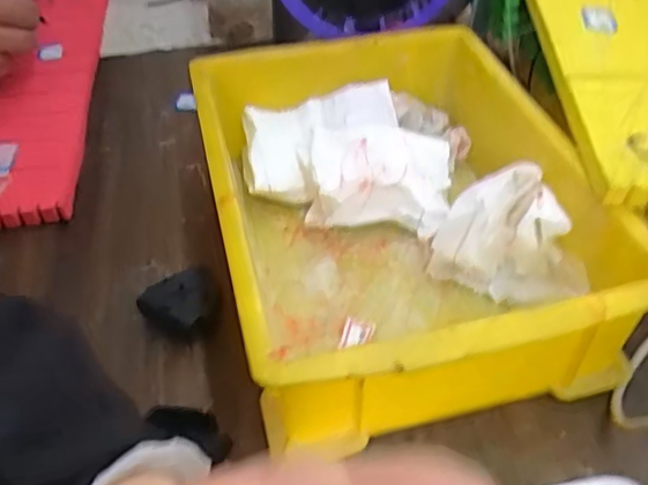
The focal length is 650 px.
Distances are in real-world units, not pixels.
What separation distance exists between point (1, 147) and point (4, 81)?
75 millimetres

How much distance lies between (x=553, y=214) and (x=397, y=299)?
0.296 feet

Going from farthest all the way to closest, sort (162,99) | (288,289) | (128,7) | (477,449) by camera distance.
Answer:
(128,7) → (162,99) → (288,289) → (477,449)

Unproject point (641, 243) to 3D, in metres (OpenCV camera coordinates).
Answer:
(0.135, 0.000, 0.273)

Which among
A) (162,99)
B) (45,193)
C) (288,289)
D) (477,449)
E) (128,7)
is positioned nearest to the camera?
(477,449)

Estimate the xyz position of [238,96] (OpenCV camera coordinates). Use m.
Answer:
(-0.053, -0.090, 0.406)

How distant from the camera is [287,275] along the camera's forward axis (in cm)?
35.4

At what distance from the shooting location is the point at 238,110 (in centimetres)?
41.3

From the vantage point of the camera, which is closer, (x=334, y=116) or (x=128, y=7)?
(x=334, y=116)

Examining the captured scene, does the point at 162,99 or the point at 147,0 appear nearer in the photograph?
the point at 162,99

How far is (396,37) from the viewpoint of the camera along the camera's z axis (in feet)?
1.377

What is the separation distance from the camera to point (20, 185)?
408 mm

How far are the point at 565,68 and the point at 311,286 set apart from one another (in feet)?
0.603

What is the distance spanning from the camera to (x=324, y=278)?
35.4 centimetres

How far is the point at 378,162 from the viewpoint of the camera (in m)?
0.370

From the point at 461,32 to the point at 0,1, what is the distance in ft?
1.010

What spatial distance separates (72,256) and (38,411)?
0.225 m

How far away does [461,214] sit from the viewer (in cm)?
33.8

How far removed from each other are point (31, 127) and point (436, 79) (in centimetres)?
28.0

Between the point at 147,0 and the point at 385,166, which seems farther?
the point at 147,0

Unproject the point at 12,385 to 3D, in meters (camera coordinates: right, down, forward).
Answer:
(-0.090, 0.041, 0.189)

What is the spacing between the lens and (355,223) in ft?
1.207

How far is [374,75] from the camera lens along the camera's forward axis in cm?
42.3
